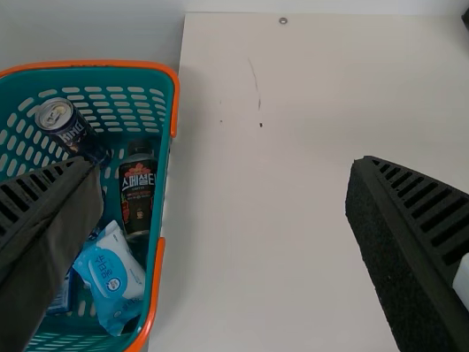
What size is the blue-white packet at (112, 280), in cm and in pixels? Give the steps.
True size ≈ 12.5 cm
Edge pixels: (91, 242), (133, 317)
Size in pixels = √((133 − 91)² + (317 − 242)²) = 86 px
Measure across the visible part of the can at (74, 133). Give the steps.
True size ≈ 5.1 cm
Edge pixels: (61, 145), (88, 122)
Size in pixels = √((88 − 61)² + (145 − 122)²) = 35 px
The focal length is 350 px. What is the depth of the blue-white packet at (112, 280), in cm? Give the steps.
Depth = focal length × true size / size in pixels = 350 × 12.5 / 86 = 50.9 cm
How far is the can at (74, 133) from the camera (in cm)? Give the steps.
Depth = focal length × true size / size in pixels = 350 × 5.1 / 35 = 51.0 cm
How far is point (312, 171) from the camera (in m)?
0.470
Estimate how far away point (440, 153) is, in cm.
48.5
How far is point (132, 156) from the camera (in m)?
0.567
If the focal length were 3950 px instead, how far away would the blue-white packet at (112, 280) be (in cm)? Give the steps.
Depth = focal length × true size / size in pixels = 3950 × 12.5 / 86 = 574.1 cm
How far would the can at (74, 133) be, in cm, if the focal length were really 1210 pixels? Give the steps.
Depth = focal length × true size / size in pixels = 1210 × 5.1 / 35 = 176.3 cm
